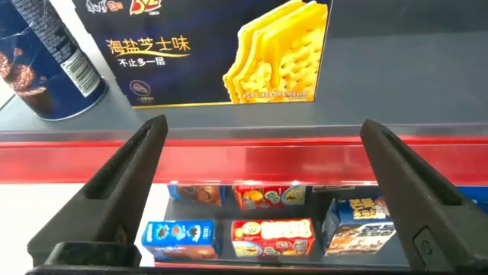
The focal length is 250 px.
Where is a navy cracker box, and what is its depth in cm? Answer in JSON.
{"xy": [229, 53], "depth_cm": 17.7}
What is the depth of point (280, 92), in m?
0.203
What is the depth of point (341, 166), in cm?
20.2
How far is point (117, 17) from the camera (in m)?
0.166
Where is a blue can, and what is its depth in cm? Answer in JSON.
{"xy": [46, 69], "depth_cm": 19.0}
